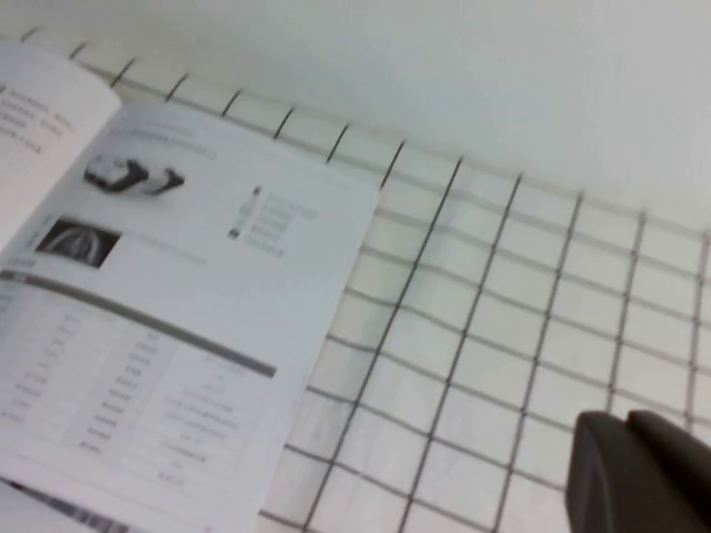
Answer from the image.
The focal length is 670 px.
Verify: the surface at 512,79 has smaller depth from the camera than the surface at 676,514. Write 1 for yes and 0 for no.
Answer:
0
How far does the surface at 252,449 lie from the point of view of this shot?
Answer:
15.6 inches.
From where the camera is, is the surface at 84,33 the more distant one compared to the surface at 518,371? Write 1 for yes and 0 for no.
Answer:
1
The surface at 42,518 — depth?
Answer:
14.1 inches.
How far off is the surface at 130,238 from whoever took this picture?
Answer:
17.7 inches.
